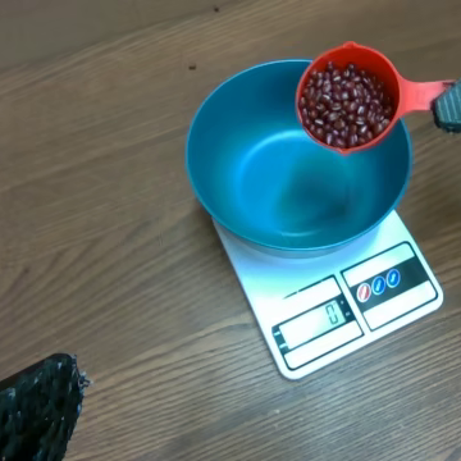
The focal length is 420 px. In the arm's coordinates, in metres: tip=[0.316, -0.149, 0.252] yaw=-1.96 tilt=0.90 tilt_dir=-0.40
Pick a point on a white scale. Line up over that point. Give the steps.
White scale: at (331, 300)
Where the gripper would land: (278, 413)
Offset right in the image ≈ 0.042 m
Offset up in the image ≈ 0.087 m
Image right, in the arm's axes = (cos(yaw), sin(yaw)) = (cos(-1.96), sin(-1.96)) = (-0.379, -0.925)
Image up, in the arm's axes = (-sin(yaw), cos(yaw)) = (0.925, -0.379)
Move = offset right × image right + offset up × image up = 0.042 × (-0.379, -0.925) + 0.087 × (0.925, -0.379) = (0.065, -0.072) m
Goal = tip + move = (0.316, -0.149) + (0.065, -0.072) = (0.381, -0.221) m
Length of the move = √(0.065² + (-0.072)²) = 0.097 m
Lined up before the move (within 0.02 m)? 0.097 ≥ 0.02, so no
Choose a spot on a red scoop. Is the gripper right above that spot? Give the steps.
Red scoop: at (414, 95)
Where the gripper would land: (278, 413)
Offset right in the image ≈ 0.076 m
Offset up in the image ≈ 0.164 m
Image right, in the arm's axes = (cos(yaw), sin(yaw)) = (cos(-1.96), sin(-1.96)) = (-0.379, -0.925)
Image up, in the arm's axes = (-sin(yaw), cos(yaw)) = (0.925, -0.379)
Move = offset right × image right + offset up × image up = 0.076 × (-0.379, -0.925) + 0.164 × (0.925, -0.379) = (0.123, -0.132) m
Goal = tip + move = (0.316, -0.149) + (0.123, -0.132) = (0.439, -0.281) m
Length of the move = √(0.123² + (-0.132)²) = 0.180 m
Lined up (within 0.02 m)? 0.180 ≥ 0.02, so no
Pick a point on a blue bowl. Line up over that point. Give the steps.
Blue bowl: at (297, 197)
Where the gripper would land: (278, 413)
Offset right in the image ≈ 0.015 m
Offset up in the image ≈ 0.175 m
Image right, in the arm's axes = (cos(yaw), sin(yaw)) = (cos(-1.96), sin(-1.96)) = (-0.379, -0.925)
Image up, in the arm's axes = (-sin(yaw), cos(yaw)) = (0.925, -0.379)
Move = offset right × image right + offset up × image up = 0.015 × (-0.379, -0.925) + 0.175 × (0.925, -0.379) = (0.156, -0.080) m
Goal = tip + move = (0.316, -0.149) + (0.156, -0.080) = (0.472, -0.229) m
Length of the move = √(0.156² + (-0.080)²) = 0.175 m
Lined up before the move (within 0.02 m)? 0.175 ≥ 0.02, so no
